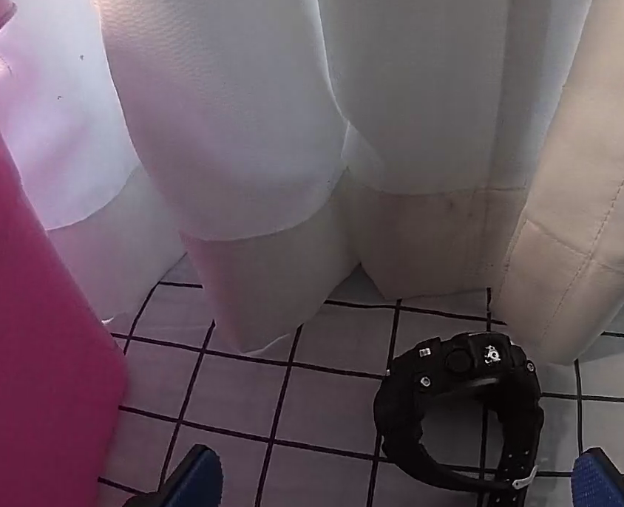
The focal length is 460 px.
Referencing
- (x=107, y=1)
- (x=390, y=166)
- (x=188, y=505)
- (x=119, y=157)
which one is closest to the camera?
(x=188, y=505)

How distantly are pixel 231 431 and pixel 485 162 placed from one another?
0.160 metres

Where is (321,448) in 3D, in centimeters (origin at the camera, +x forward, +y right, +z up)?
(18.6, 0.2, -8.4)

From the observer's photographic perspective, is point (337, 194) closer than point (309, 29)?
No

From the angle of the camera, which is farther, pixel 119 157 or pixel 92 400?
pixel 119 157

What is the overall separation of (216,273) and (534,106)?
14.3 centimetres

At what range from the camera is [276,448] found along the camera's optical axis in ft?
0.617

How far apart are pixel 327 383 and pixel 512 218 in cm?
11.3

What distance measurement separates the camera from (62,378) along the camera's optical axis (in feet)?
0.525

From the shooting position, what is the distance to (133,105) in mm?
148

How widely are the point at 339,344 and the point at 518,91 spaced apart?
0.141 metres

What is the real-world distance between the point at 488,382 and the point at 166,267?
0.627 feet

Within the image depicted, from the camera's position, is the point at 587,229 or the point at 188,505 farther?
the point at 587,229

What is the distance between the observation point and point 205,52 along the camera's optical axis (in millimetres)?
127

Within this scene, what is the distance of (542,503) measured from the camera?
154 millimetres

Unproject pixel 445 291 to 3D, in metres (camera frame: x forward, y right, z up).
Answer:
(0.226, 0.068, -0.019)

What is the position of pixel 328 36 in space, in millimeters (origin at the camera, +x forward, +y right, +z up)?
(144, 3, 75)

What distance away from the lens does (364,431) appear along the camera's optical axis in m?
0.189

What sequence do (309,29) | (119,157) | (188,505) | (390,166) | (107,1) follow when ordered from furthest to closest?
(119,157), (390,166), (309,29), (107,1), (188,505)

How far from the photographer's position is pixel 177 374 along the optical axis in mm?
218

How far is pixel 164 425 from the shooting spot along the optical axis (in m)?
0.201

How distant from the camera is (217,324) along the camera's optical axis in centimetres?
22.3

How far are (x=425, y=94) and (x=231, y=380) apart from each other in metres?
0.154
